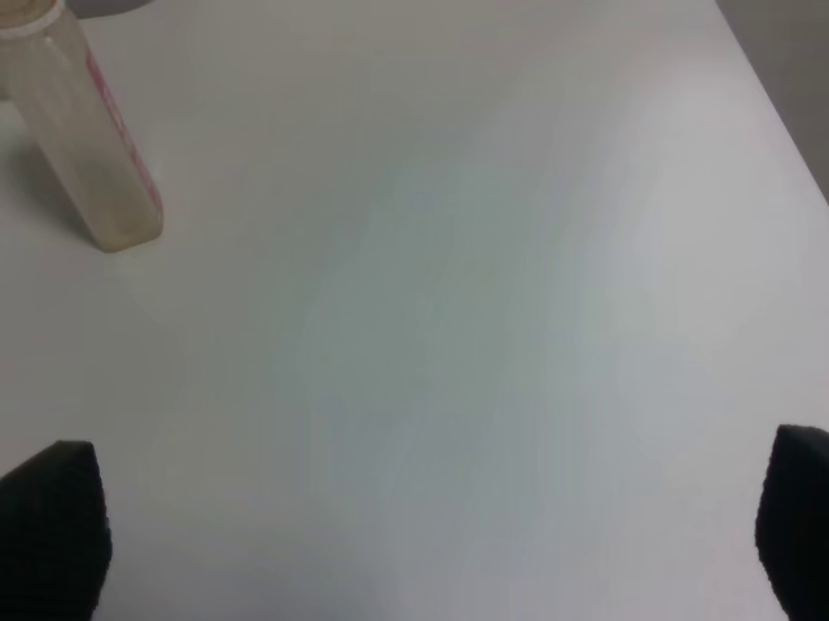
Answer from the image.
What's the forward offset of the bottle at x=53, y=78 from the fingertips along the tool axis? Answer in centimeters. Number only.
26.5
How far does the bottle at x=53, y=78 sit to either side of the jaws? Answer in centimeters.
left: 16.2
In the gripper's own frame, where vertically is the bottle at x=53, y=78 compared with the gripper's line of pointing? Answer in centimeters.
up: 3.8
